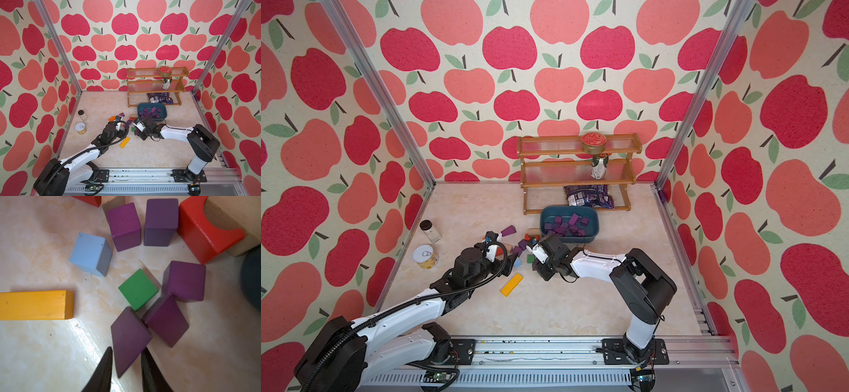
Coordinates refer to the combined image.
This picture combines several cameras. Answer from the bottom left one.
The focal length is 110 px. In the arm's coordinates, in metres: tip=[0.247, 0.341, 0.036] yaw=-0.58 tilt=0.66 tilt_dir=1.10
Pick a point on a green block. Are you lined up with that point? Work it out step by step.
Green block: pixel (138, 289)
Going straight down, the gripper lands at: (126, 352)
Error right in the image ~ 0.011 m
Error up in the image ~ 0.054 m
Image right, in the arm's axes = (cos(yaw), sin(yaw)) = (cos(-0.58), sin(-0.58)) = (0.836, -0.548)
Image up, in the arm's axes = (-sin(yaw), cos(yaw)) = (0.548, 0.836)
Move = error right * image right + error up * image up = 0.011 * (0.836, -0.548) + 0.054 * (0.548, 0.836) = (0.039, 0.039) m
Goal = tip + move = (0.247, 0.341) + (0.039, 0.039) = (0.286, 0.380) m
Length of the move = sqrt(0.039**2 + 0.039**2) = 0.055 m
Lined up (within 0.02 m)? 0.055 >= 0.02, so no
